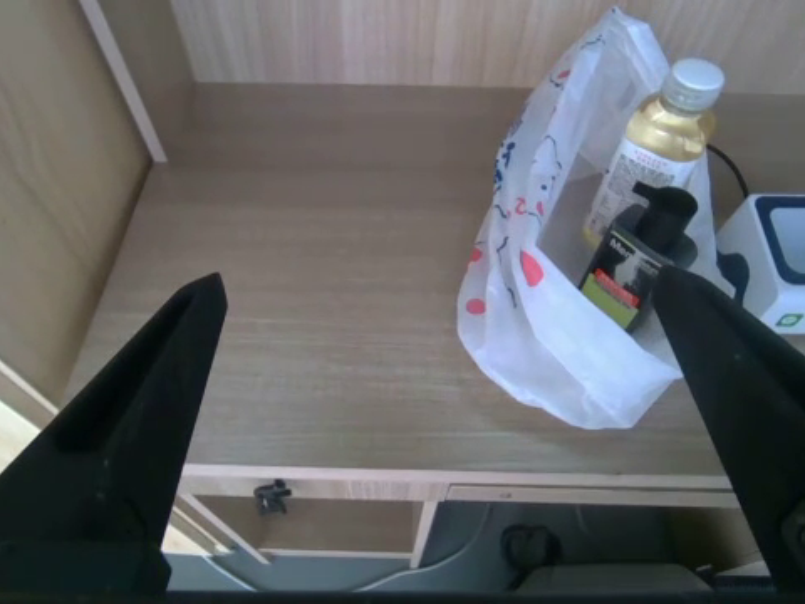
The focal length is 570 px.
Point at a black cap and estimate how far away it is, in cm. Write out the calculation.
Position in the image: (675, 207)
Edges: (639, 238), (673, 186)
Size in the image = sqrt((673 - 639)^2 + (238 - 186)^2) = 62 px
Physical size: about 4.0 cm
Depth = focal length * physical size / size in the image = 570 * 4.0 / 62 = 36.8 cm
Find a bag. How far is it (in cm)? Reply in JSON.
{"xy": [581, 369], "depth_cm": 38.3}
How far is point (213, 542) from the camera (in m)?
0.938
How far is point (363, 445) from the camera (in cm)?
41.8
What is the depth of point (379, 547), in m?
0.928
